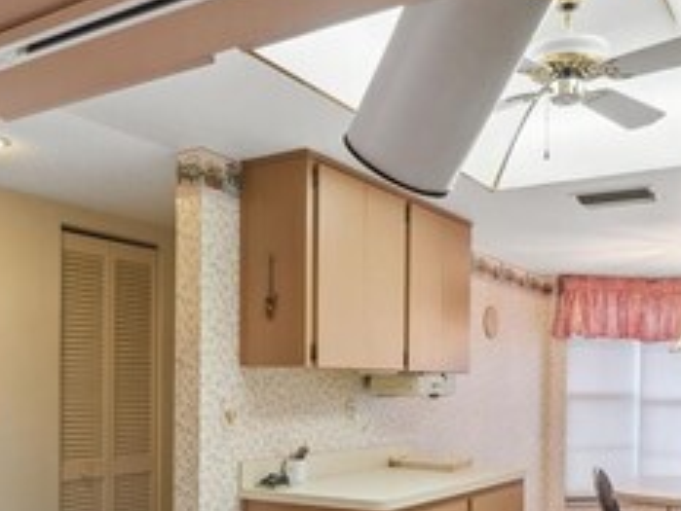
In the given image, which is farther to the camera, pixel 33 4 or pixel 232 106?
pixel 232 106

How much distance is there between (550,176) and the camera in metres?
3.37

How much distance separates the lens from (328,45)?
97.3 inches

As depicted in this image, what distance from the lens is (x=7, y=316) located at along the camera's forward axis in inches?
142

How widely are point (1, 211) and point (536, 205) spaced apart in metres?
2.49

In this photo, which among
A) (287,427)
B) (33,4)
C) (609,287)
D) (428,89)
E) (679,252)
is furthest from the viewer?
(609,287)

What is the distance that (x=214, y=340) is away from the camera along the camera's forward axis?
3.06 meters

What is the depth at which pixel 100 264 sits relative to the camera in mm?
4145

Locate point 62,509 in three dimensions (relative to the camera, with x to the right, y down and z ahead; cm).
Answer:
(-134, 124, 366)

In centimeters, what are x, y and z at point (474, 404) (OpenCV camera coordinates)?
(92, 103, 512)

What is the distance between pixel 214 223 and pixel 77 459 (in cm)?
154

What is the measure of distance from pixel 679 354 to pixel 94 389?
4372 millimetres

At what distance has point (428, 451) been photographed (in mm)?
4453

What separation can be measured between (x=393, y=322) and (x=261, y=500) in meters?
1.02

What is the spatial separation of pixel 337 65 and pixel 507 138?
1031mm

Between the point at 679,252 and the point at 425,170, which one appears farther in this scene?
the point at 679,252

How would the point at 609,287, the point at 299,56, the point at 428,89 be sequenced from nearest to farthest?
the point at 428,89 < the point at 299,56 < the point at 609,287

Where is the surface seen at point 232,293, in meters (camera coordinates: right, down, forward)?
(-0.43, 0.18, 3.18)

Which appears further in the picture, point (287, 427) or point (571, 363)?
point (571, 363)

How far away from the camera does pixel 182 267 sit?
3.10 m

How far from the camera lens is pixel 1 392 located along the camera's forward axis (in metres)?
3.53

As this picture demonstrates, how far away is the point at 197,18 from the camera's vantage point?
1.01m

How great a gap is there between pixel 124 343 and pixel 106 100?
1876mm
